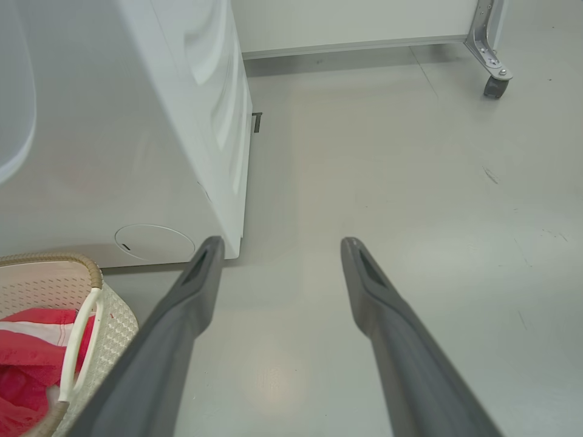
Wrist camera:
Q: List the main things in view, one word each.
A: Basket, garment, appliance, wheel, floor, gripper
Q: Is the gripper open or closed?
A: The gripper is open.
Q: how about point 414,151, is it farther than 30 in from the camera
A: No.
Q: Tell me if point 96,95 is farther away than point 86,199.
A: No.
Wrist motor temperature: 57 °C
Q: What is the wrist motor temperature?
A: 57 °C
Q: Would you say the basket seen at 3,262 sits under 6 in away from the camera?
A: No.
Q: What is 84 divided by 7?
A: It's 12
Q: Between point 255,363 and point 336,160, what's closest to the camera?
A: Point 255,363.
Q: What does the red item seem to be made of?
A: Soft fabric
